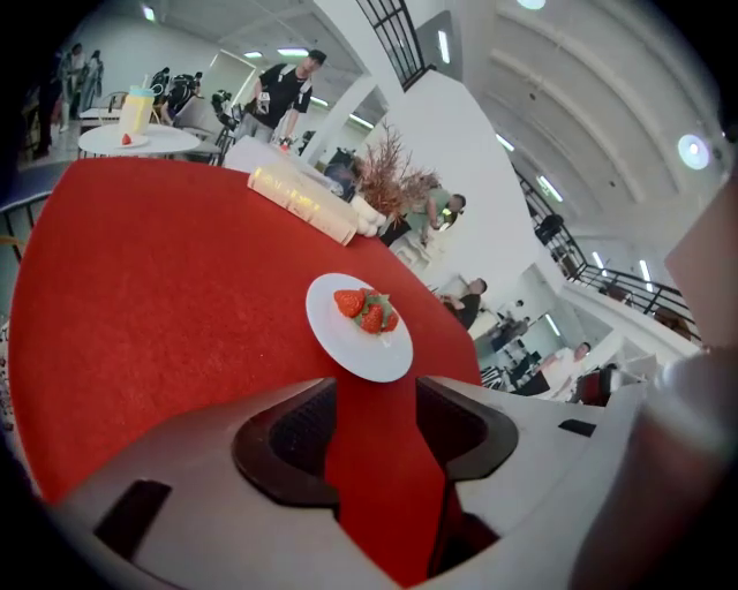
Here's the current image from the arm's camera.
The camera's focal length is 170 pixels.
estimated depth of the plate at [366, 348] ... 183 mm
